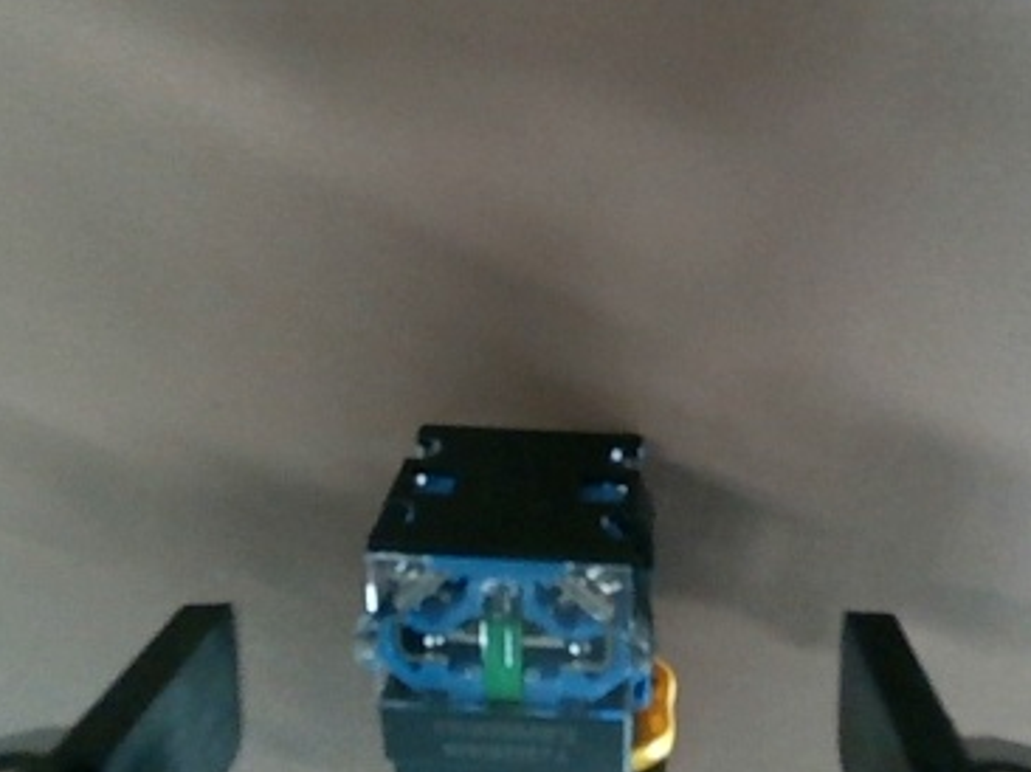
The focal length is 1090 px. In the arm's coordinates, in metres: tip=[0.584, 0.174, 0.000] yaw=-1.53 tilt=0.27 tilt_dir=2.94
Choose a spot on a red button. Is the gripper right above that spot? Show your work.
Red button: pixel (514, 646)
Going straight down, the gripper lands at: (549, 640)
Gap right in the image ≈ -0.002 m
Gap up in the image ≈ 0.018 m
Image right, in the arm's axes = (cos(yaw), sin(yaw)) = (cos(-1.53), sin(-1.53)) = (0.041, -0.999)
Image up, in the arm's axes = (-sin(yaw), cos(yaw)) = (0.999, 0.041)
Move = gap right × image right + gap up × image up = -0.002 × (0.041, -0.999) + 0.018 × (0.999, 0.041) = (0.018, 0.003) m
New position = tip + move = (0.584, 0.174) + (0.018, 0.003) = (0.602, 0.177) m
Distance to move = √(0.018² + 0.003²) = 0.018 m
Lined up (within 0.02 m)? 0.018 < 0.02, so yes
